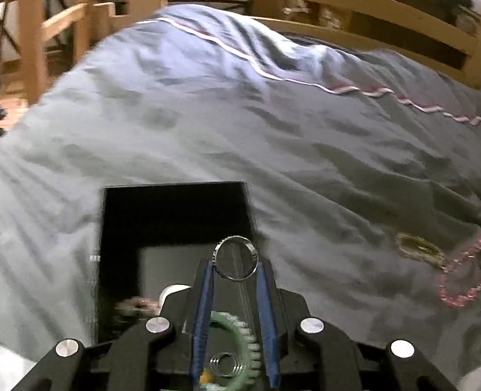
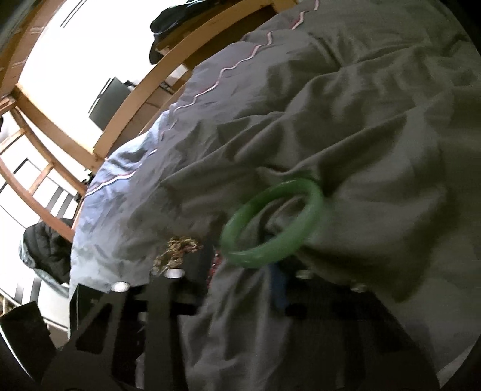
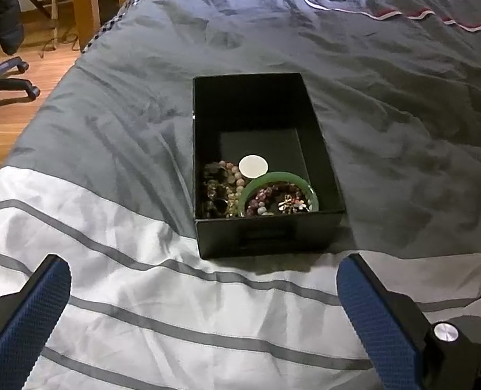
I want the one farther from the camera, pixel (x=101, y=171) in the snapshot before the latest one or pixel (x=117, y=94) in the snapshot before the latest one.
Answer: The farther one is pixel (x=117, y=94) in the snapshot before the latest one.
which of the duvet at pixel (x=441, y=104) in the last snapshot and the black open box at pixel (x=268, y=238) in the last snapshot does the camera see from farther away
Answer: The duvet, I'd say.
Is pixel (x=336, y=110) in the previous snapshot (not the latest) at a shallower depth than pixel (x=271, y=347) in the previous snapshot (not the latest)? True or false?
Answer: False.
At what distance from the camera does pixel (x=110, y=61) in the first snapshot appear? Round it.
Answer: Depth: 34 cm.
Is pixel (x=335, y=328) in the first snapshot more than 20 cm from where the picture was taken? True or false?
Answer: False.
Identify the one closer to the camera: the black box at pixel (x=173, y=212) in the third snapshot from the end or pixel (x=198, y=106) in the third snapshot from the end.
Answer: The black box at pixel (x=173, y=212) in the third snapshot from the end, I think.
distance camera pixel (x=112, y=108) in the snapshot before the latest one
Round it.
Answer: 135 cm or so.
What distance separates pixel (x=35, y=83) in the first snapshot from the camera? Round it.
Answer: Around 45 cm.
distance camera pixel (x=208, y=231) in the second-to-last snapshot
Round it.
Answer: About 17 cm from the camera.
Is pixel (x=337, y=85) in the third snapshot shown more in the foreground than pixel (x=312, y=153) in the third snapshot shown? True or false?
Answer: False.
